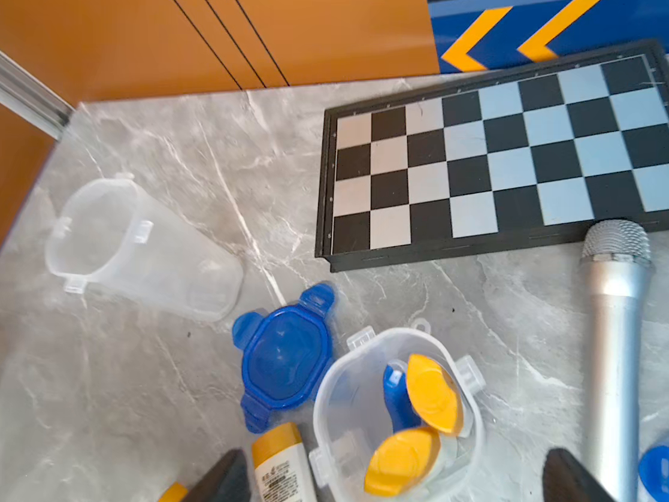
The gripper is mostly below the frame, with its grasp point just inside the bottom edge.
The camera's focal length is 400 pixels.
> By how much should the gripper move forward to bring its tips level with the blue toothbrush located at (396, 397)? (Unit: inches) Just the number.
3.8
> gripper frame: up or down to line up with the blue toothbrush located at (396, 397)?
down
